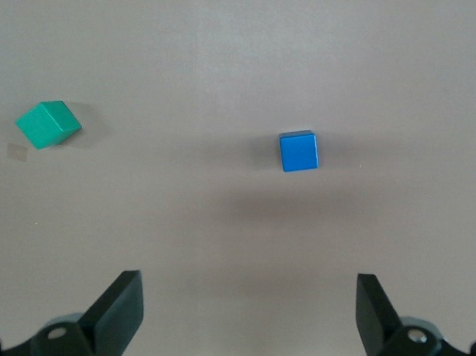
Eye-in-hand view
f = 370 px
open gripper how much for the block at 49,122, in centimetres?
6.7 centimetres
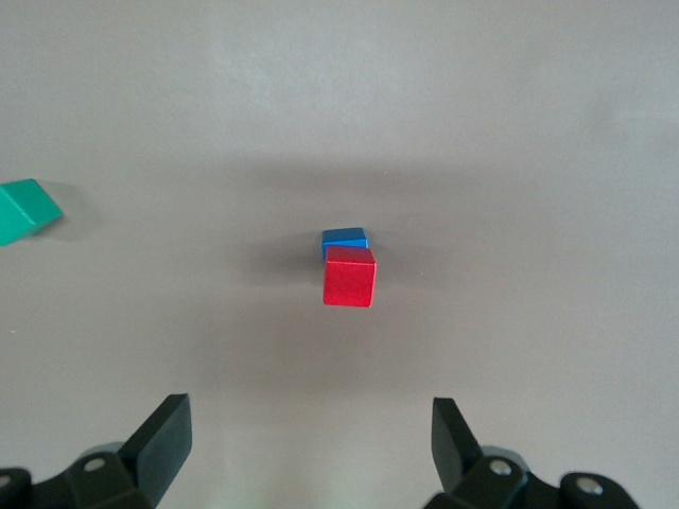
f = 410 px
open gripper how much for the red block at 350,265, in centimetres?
4.9 centimetres
